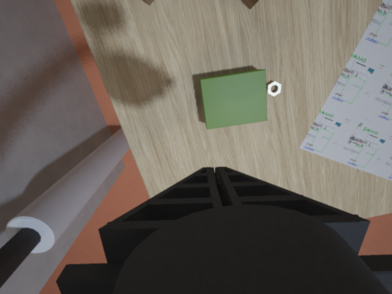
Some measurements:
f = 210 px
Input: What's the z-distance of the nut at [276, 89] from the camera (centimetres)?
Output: 32.3 cm.
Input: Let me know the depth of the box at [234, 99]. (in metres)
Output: 0.294 m.
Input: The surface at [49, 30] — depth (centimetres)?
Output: 74.6 cm.
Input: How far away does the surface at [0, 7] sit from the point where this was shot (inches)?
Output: 22.2 in.
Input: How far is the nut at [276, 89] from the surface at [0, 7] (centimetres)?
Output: 75.5 cm.
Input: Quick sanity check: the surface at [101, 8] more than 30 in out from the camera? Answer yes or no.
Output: No.
